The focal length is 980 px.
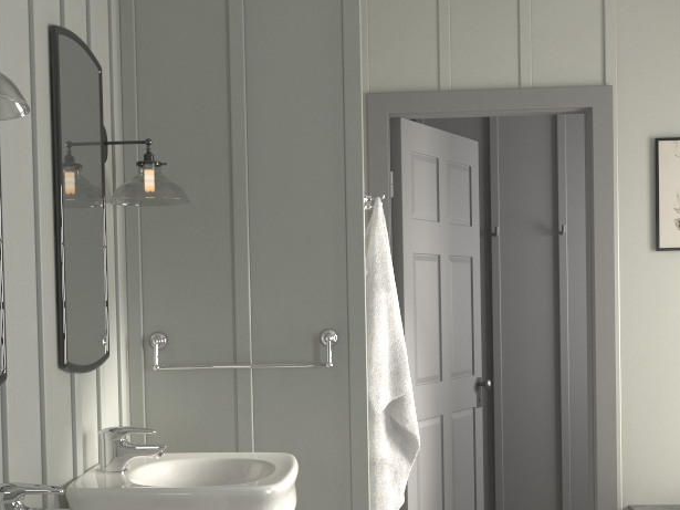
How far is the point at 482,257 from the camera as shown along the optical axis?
17.8 ft

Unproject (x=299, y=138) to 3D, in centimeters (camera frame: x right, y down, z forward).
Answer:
(-13, -36, 311)

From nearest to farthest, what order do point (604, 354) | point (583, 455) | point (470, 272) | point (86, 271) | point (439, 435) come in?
1. point (86, 271)
2. point (604, 354)
3. point (439, 435)
4. point (470, 272)
5. point (583, 455)

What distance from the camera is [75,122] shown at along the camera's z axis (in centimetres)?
253

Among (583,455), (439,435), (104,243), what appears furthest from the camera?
(583,455)

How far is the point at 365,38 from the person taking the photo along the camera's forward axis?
415 cm

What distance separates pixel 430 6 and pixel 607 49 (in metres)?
0.75

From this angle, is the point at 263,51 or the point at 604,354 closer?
the point at 263,51

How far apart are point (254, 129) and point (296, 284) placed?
51 cm

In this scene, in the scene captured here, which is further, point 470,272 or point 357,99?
point 470,272

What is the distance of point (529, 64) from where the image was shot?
13.6 ft

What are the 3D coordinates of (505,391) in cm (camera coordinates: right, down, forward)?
(91, 75, 538)

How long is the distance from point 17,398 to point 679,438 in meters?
2.93

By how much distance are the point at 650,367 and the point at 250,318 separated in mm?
1874

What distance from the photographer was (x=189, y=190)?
311cm

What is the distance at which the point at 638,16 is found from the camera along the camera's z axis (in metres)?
4.14

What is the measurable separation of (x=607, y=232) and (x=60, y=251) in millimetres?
2471

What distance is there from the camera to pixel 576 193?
5.42m

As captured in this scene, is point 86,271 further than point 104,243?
No

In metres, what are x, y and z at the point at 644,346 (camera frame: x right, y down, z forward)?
(1.26, 0.38, 4.07)

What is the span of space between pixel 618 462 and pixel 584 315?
4.77 ft

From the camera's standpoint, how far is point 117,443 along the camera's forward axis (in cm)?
253

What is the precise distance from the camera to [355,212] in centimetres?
309
